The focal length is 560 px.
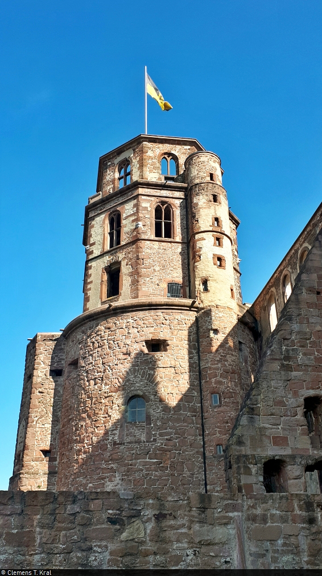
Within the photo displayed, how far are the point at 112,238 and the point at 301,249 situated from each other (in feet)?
28.6

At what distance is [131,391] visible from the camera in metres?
19.0

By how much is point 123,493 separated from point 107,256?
1724cm

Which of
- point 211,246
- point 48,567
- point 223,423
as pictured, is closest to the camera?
point 48,567

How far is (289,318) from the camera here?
35.6 ft

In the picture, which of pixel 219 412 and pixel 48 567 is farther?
pixel 219 412

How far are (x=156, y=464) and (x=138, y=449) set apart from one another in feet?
2.48

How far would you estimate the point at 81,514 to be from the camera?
7.86m

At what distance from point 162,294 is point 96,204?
672 centimetres

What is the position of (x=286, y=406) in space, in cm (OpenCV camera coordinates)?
(224, 211, 1004)

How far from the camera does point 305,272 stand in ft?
37.1

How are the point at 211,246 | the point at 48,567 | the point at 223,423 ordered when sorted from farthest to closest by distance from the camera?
1. the point at 211,246
2. the point at 223,423
3. the point at 48,567

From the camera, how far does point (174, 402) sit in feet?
61.5

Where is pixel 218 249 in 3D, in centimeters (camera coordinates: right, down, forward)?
(232, -156, 2272)

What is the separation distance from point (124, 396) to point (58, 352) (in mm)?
5735

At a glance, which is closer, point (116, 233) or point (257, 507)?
point (257, 507)

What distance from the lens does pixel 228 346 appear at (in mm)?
20078

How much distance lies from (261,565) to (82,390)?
12.8 meters

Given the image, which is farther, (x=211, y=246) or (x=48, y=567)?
(x=211, y=246)

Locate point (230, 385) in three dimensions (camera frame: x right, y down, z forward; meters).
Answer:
(2.39, 3.35, 19.25)

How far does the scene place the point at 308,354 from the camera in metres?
10.5

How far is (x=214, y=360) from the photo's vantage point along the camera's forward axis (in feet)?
64.2

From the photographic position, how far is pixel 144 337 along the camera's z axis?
2003 centimetres
